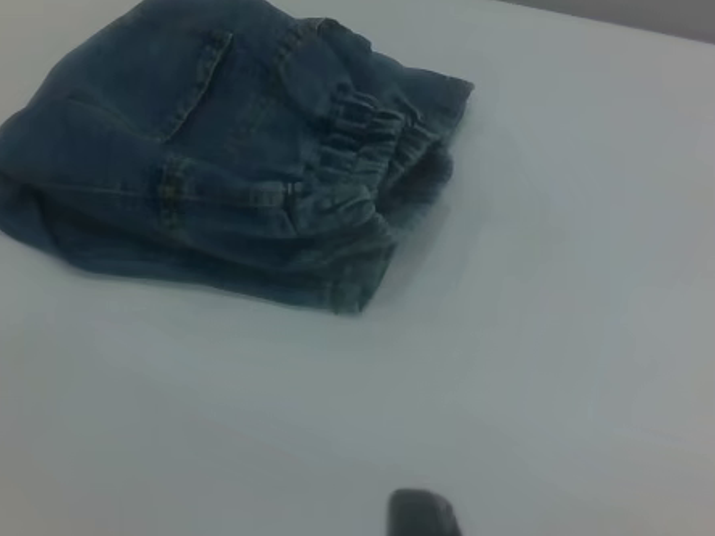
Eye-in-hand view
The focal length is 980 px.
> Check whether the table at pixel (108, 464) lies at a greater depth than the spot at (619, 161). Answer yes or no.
No
